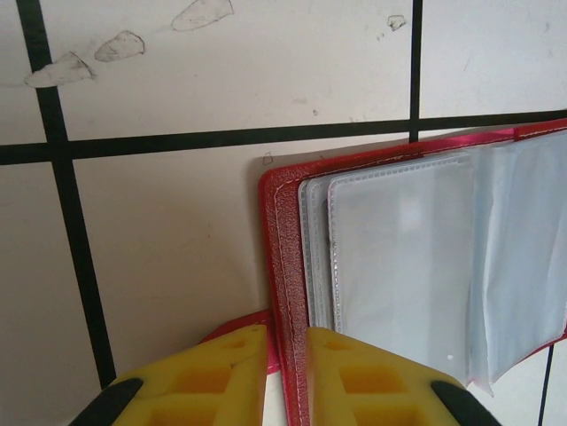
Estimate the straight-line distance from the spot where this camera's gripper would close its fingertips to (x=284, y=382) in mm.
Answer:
24

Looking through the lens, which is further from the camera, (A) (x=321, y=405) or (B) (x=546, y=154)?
(B) (x=546, y=154)

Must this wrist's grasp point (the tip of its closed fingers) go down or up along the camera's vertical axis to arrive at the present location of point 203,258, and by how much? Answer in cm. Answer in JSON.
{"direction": "up", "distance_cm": 2.3}

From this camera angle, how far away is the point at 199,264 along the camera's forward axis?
9.3cm

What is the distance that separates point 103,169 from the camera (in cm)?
7.9

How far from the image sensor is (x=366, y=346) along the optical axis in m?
0.077

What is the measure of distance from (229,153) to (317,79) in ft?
0.105

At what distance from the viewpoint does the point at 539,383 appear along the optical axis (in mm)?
186

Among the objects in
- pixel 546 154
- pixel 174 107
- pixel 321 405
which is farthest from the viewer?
pixel 546 154

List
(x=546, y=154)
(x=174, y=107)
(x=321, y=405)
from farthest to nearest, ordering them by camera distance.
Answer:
(x=546, y=154) → (x=174, y=107) → (x=321, y=405)

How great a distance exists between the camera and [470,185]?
0.121m

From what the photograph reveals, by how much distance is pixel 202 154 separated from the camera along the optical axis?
87mm

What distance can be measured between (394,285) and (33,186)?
0.102m

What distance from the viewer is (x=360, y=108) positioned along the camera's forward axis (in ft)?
0.340

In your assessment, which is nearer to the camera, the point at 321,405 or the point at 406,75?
the point at 321,405

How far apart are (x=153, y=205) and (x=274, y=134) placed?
1.42 inches

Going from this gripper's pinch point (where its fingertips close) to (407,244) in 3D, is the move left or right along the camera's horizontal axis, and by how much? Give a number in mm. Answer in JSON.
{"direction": "right", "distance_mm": 39}

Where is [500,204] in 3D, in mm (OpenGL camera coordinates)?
(81, 4, -128)

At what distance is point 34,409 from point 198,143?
0.075 metres

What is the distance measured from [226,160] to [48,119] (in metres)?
0.039

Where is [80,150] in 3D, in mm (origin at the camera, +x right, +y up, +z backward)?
(-44, 14, -76)

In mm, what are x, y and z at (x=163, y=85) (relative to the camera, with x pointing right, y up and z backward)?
(-27, 30, -80)

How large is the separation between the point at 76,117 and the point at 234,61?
0.125ft

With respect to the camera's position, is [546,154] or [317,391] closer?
[317,391]

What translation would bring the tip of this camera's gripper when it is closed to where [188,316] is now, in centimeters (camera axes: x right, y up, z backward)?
(-2.7, 0.7, -0.1)

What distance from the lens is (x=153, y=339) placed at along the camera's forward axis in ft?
0.301

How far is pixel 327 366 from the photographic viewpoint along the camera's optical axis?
2.68 inches
